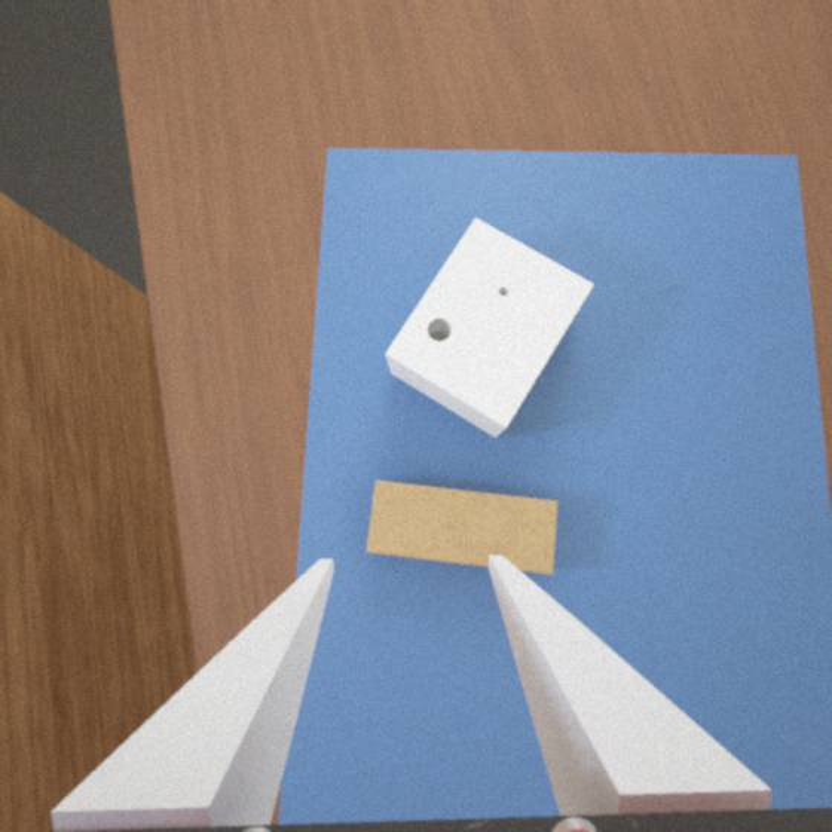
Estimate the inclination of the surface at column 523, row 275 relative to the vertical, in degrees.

90

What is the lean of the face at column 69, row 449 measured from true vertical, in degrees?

0

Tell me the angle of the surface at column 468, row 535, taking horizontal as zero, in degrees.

0

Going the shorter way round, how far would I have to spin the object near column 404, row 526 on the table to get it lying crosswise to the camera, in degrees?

6

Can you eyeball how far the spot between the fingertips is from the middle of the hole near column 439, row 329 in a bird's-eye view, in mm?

99

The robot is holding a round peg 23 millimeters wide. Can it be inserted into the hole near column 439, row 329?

No

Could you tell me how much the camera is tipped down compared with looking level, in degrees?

81

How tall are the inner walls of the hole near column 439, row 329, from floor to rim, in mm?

20

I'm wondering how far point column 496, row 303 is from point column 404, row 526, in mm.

116

